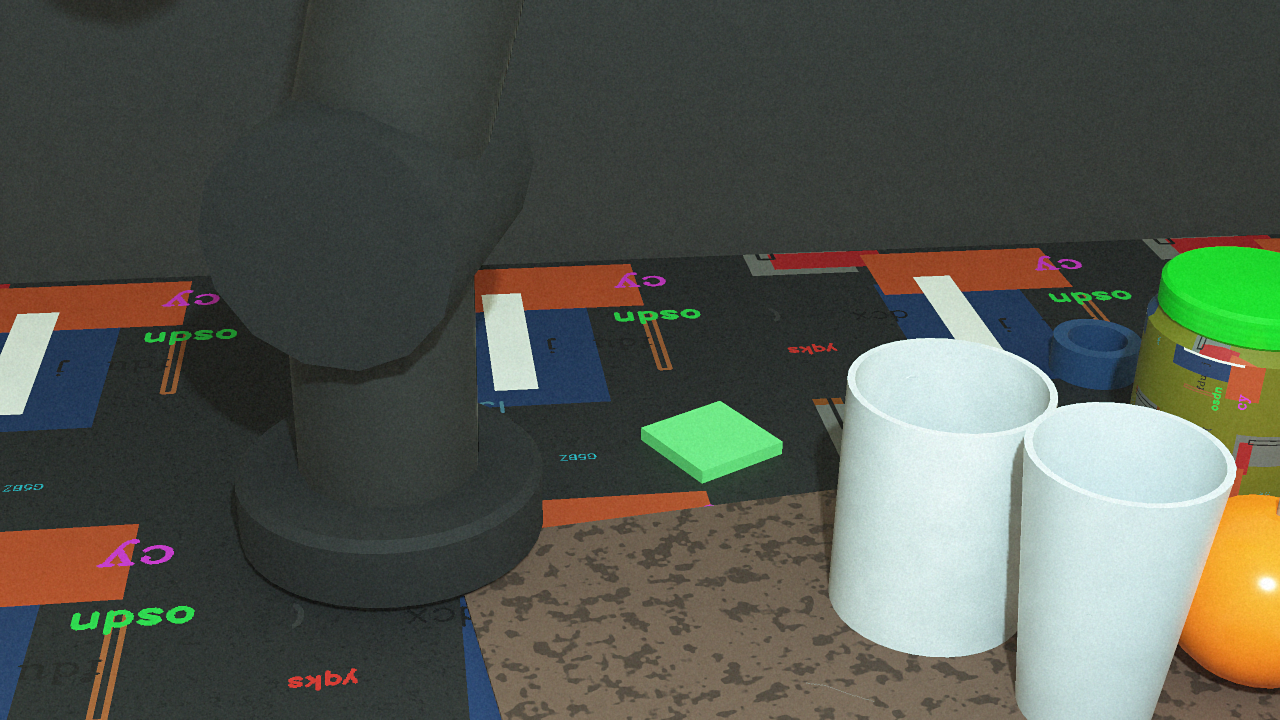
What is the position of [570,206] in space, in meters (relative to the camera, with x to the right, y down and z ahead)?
(-0.048, -0.106, 1.152)

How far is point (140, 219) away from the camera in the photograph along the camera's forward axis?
111.3 centimetres

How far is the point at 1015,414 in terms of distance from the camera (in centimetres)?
69.9

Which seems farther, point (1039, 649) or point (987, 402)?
point (987, 402)

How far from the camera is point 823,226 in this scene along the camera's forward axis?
118.7cm

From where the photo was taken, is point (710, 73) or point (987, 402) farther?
point (710, 73)

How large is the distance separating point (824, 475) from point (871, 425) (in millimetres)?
159

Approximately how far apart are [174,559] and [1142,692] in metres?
0.408

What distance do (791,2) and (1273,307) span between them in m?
0.493

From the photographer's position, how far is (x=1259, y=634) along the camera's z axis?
2.068ft

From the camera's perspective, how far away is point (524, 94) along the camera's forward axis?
1.110 metres

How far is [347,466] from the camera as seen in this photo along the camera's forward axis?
2.290 feet

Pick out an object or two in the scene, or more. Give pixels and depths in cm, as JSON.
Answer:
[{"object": "tile", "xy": [711, 441], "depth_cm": 82.0}]

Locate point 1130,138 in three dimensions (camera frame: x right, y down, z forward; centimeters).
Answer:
(34.9, -15.8, 119.0)

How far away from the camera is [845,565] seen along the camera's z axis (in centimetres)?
69.0

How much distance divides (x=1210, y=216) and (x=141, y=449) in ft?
2.610

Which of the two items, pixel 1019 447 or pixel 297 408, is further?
pixel 297 408

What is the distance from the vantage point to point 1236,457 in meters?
0.710
